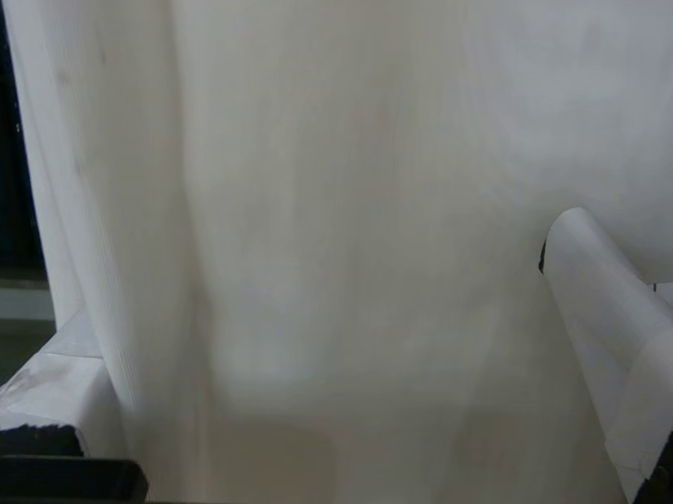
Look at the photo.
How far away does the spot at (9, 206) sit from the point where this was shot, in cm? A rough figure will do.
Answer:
I'd say 193cm.
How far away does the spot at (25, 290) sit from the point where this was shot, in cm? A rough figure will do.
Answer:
I'd say 198cm.
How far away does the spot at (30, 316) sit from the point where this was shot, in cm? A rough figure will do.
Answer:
I'd say 203cm.
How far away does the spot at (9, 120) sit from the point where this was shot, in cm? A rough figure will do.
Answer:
I'd say 179cm.
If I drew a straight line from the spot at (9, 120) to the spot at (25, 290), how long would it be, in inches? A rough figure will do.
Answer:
roughly 27in
